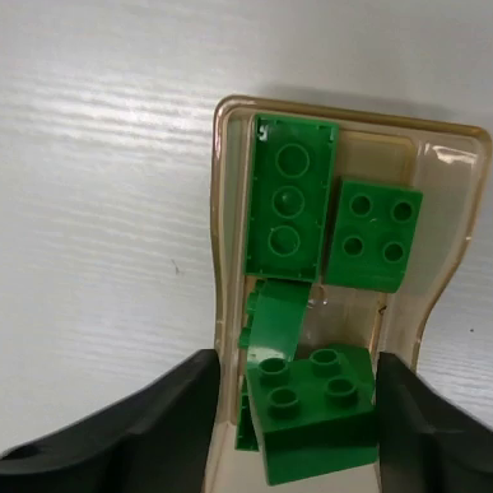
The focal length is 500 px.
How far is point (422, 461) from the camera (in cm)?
7.2
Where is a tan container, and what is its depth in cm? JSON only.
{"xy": [433, 157], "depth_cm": 20.1}
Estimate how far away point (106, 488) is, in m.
0.07
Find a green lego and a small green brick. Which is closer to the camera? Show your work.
Green lego: pixel (377, 214), depth: about 19.3 cm
Small green brick: pixel (312, 404), depth: about 14.2 cm
Comparison: 14.2 < 19.3
Closer: small green brick
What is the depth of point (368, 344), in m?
0.24
